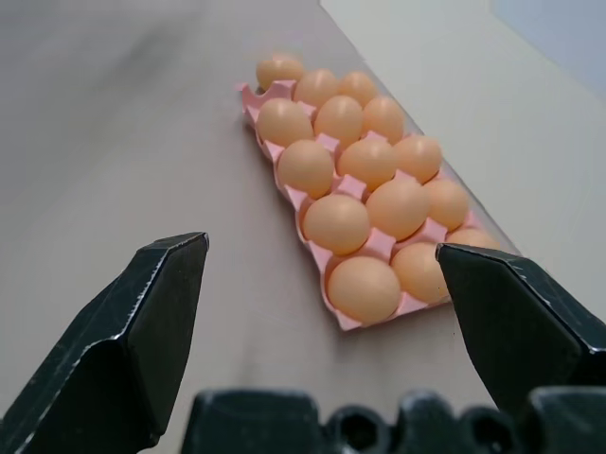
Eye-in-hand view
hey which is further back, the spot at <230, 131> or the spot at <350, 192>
the spot at <230, 131>
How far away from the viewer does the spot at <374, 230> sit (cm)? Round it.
around 24 centimeters
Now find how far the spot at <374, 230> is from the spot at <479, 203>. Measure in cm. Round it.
around 15 centimeters
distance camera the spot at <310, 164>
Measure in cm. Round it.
around 25 centimeters
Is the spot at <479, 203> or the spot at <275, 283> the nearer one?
the spot at <275, 283>
